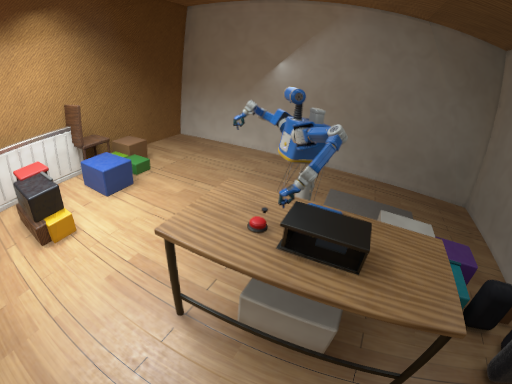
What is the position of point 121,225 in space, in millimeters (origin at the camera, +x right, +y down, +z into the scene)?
(-1398, 348, 2388)

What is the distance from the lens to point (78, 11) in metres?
2.431

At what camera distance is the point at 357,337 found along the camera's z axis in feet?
4.922

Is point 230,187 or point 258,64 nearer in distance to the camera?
point 230,187

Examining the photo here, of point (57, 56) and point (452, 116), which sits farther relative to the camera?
point (452, 116)

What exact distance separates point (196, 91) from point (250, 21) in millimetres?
1892

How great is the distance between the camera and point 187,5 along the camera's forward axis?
4296mm

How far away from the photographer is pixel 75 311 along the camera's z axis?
4.538 feet

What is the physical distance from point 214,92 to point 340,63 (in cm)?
257.3

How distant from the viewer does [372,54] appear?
347.0cm

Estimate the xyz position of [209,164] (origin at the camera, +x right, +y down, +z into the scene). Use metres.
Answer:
(-0.759, -0.449, 4.104)

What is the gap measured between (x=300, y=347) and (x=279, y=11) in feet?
15.863

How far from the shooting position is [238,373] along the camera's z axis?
4.064 feet

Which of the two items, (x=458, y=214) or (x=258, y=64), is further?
(x=258, y=64)

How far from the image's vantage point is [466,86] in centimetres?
293.0

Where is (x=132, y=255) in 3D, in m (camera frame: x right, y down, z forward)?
(-1.093, 0.562, 2.031)

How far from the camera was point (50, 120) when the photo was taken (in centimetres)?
274.6

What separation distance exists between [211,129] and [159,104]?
124.6 centimetres

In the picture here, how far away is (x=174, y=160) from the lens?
13.565ft

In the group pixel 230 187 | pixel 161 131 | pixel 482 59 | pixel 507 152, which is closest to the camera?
pixel 230 187

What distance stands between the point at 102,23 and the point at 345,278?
455.5 centimetres

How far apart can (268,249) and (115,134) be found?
13.178ft

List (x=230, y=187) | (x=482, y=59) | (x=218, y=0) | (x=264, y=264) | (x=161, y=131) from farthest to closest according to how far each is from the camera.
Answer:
(x=161, y=131)
(x=218, y=0)
(x=482, y=59)
(x=230, y=187)
(x=264, y=264)
